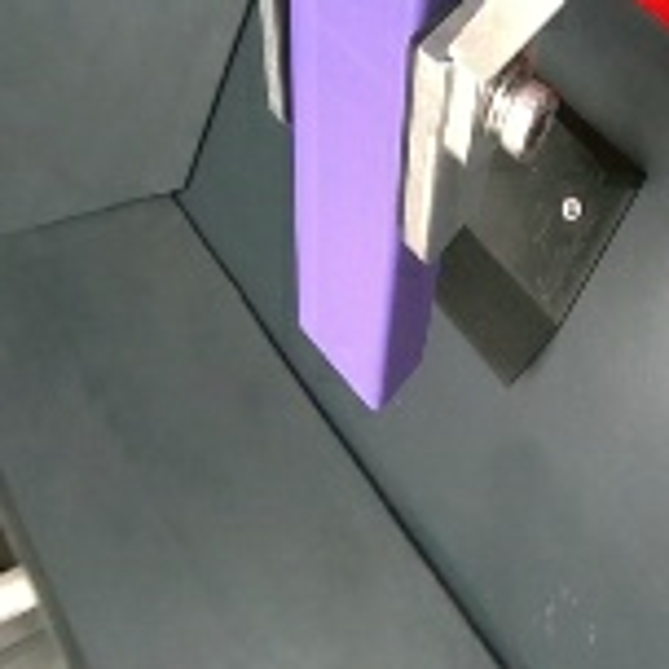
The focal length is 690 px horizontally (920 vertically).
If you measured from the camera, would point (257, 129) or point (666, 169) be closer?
point (666, 169)
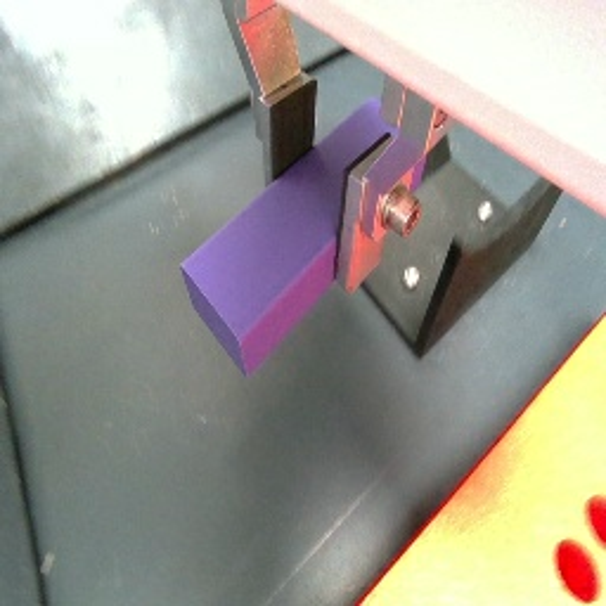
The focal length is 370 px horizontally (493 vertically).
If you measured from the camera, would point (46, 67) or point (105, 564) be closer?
point (105, 564)
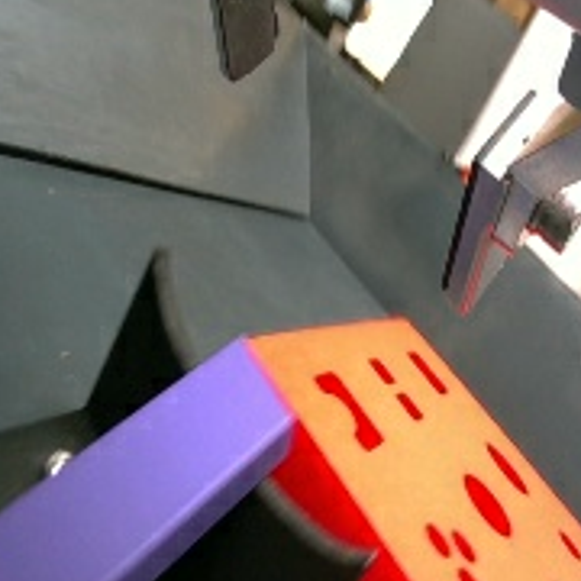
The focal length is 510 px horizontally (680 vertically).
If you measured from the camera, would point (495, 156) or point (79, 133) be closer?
point (495, 156)
